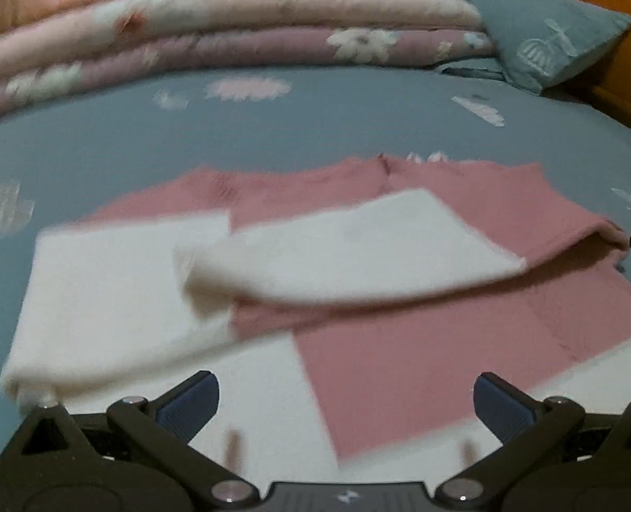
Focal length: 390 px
What's the camera depth reading for the blue pillow near (536, 33)? [cm] Format: JSON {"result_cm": 74.5}
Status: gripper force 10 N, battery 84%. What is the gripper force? The gripper force is 10 N.
I need to know if the blue flowered bedsheet near (352, 122) is closer than 30 cm to the camera. Format: JSON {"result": false}
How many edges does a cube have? Twelve edges
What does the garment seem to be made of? It seems to be made of soft knitted fabric.
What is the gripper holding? The gripper isn't holding anything; its jaws are open.
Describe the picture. A pink and white garment lies partly folded on a bed, with an open black gripper in front of it.
